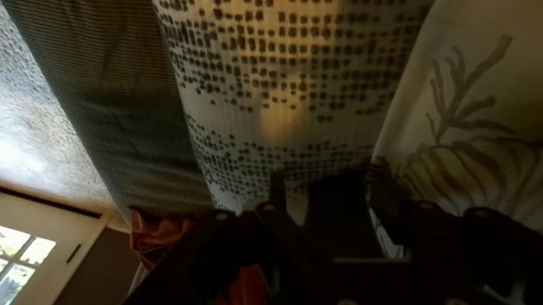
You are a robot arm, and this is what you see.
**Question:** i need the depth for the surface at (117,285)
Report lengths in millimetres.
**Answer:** 1616

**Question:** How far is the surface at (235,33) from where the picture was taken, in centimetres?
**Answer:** 20.0

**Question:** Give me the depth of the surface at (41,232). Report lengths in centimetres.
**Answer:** 178.2

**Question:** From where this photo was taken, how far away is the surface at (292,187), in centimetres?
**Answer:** 29.4

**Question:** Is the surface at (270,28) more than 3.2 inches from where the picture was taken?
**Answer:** yes

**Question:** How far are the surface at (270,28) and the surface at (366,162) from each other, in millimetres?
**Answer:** 139

